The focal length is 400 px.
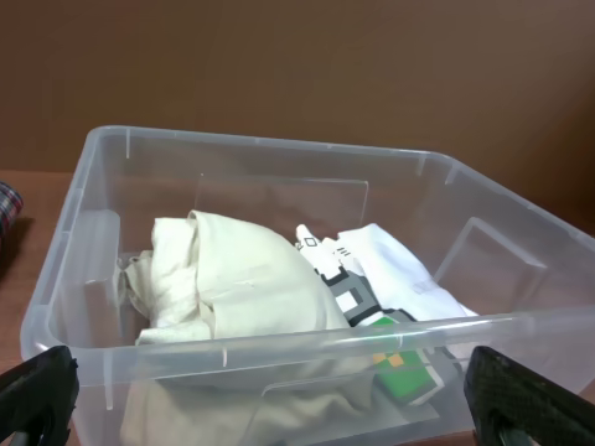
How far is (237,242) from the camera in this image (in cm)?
33.4

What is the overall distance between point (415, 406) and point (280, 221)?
0.814 ft

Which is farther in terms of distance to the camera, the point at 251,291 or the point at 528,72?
the point at 528,72

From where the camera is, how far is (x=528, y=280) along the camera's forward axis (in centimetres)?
37.3

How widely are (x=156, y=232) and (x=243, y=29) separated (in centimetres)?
33.0

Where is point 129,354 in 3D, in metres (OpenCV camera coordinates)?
(-0.060, 0.047, 0.140)

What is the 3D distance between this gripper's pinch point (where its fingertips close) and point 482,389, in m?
0.047

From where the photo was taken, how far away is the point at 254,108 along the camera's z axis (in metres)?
0.588

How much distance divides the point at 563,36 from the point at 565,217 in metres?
0.328

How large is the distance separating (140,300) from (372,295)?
0.185 metres

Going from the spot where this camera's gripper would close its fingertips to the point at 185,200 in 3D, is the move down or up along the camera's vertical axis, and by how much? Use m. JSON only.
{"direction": "up", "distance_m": 0.057}

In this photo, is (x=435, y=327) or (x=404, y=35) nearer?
(x=435, y=327)

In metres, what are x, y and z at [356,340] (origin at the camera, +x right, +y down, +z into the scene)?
(0.026, 0.052, 0.180)

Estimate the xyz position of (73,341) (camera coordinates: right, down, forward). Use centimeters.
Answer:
(-9.9, 5.2, 17.1)

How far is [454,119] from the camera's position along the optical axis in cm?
70.3

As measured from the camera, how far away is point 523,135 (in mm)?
770

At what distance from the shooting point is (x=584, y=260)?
333 millimetres

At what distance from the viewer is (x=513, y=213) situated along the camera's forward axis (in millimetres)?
394

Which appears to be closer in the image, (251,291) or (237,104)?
(251,291)

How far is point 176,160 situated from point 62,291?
234 mm

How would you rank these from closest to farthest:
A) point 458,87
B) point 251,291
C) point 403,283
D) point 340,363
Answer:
point 340,363 → point 251,291 → point 403,283 → point 458,87

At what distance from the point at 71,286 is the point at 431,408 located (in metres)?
0.227

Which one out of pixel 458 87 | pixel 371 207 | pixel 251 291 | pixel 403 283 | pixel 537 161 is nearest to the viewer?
pixel 251 291

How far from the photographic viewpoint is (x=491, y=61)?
2.175 feet

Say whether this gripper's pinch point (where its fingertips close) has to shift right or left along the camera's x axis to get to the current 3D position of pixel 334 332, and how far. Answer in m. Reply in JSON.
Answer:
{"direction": "right", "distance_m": 0.022}

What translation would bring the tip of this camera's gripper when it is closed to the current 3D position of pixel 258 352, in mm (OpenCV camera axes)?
(-10, 18, 65)

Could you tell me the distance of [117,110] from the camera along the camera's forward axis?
0.531 metres
